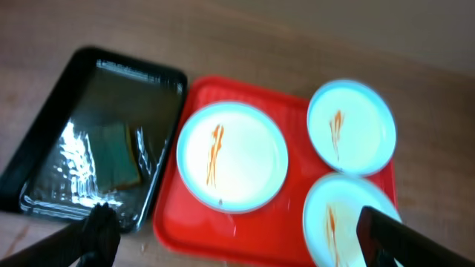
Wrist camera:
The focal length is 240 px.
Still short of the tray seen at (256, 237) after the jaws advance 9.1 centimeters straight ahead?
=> yes
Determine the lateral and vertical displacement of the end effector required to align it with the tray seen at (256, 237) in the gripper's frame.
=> right by 2.9 centimeters, then down by 23.4 centimeters
